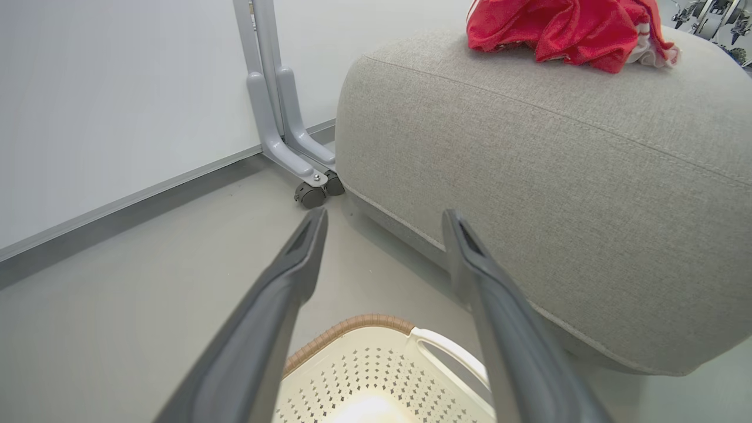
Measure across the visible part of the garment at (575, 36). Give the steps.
Actual size ≈ 19.6 cm
Edge pixels: (467, 36), (661, 36)
Size in pixels = 661 - 467 = 194 px
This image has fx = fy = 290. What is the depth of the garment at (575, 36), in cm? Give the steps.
Distance = focal length · actual size / size in pixels = 290 · 19.6 / 194 = 29.3 cm
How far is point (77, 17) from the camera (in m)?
0.36
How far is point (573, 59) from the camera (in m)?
0.30
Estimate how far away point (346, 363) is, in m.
0.30
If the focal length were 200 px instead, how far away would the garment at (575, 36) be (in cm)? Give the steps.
Distance = focal length · actual size / size in pixels = 200 · 19.6 / 194 = 20.2 cm
